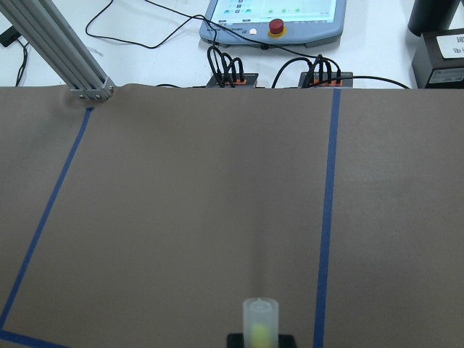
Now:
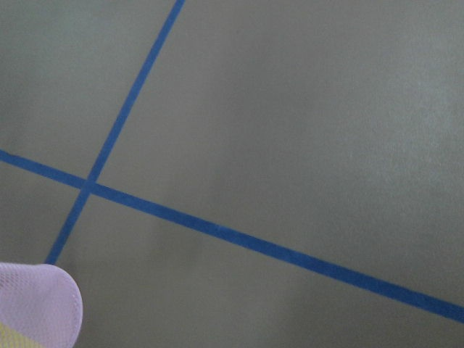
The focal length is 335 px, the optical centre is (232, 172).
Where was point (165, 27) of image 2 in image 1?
[51, 206]
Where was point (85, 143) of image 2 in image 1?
out of view
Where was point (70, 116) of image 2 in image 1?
out of view
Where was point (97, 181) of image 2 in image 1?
[3, 327]
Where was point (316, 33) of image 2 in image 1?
[143, 201]
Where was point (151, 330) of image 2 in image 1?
out of view
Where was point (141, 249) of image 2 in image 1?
out of view
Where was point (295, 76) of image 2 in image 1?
[129, 233]
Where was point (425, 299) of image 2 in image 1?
out of view
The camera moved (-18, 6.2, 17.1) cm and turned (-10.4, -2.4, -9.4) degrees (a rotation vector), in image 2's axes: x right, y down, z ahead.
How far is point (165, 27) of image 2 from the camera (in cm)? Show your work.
In image 1: (51, 206)
Lens distortion: small
Without the rotation = (51, 206) rotated by (10.4, 2.4, 9.4) degrees = (70, 117)
Disparity in x = 70 - 165 = -95 px
Pixels from centre = 70 - 232 = -162 px
Depth = (focal length × move right - pixels from centre × move ahead) / disparity = (335 × (-18) - (-162) × 17.1) / (-95) = (-6030 - (-2770.2)) / (-95) = -3259.8 / (-95) = 34.3 cm
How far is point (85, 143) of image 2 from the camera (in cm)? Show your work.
In image 1: out of view, so can't triangulate
Depth by eye ≈ 31.0 cm
